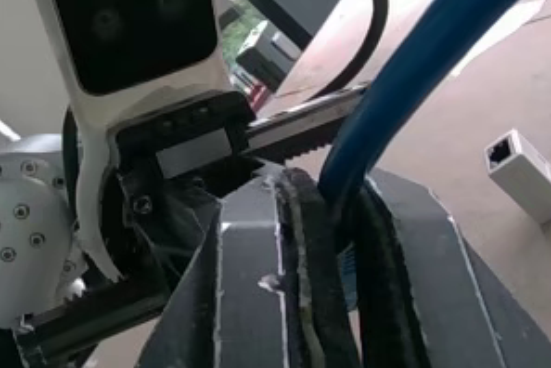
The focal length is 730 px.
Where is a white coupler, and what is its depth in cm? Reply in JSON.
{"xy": [529, 177], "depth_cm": 29.5}
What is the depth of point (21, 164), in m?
0.279
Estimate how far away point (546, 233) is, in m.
0.296
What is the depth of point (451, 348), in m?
0.062
